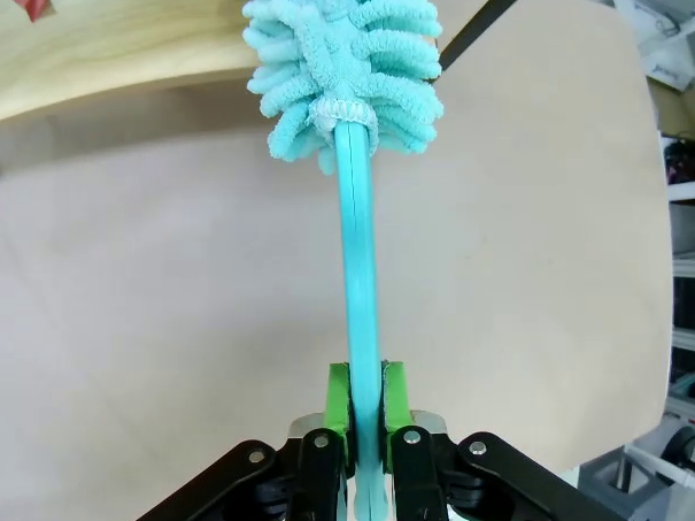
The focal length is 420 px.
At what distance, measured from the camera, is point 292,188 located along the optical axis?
359 millimetres

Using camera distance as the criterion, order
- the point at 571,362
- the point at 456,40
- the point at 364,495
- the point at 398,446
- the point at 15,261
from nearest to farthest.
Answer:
the point at 398,446 → the point at 364,495 → the point at 456,40 → the point at 15,261 → the point at 571,362

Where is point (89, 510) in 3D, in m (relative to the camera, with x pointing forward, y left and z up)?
(0.327, 0.278, -0.265)

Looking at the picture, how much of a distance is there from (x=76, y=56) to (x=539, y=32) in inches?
18.15

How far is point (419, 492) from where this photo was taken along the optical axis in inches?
3.34

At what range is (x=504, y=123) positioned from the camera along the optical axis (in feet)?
1.289

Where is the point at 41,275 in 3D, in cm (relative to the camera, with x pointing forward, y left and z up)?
(31.9, 28.8, -1.3)

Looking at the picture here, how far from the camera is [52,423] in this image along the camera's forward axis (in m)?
0.321

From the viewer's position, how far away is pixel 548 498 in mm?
78

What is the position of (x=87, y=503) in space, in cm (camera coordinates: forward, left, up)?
(32.7, 27.7, -25.6)

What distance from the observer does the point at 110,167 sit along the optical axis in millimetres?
330

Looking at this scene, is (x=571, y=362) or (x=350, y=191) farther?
(x=571, y=362)

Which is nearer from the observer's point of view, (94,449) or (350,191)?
(350,191)

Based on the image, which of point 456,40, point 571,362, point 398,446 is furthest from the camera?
point 571,362

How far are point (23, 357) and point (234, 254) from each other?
247 millimetres

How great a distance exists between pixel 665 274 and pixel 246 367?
1.723 ft

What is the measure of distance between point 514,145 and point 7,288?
1.744 feet

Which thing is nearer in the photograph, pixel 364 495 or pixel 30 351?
pixel 364 495

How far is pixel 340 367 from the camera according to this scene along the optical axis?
131 millimetres

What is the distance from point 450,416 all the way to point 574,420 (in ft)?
0.566

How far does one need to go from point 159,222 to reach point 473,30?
0.292 metres

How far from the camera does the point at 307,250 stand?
363 millimetres

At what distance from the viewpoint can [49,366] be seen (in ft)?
1.055
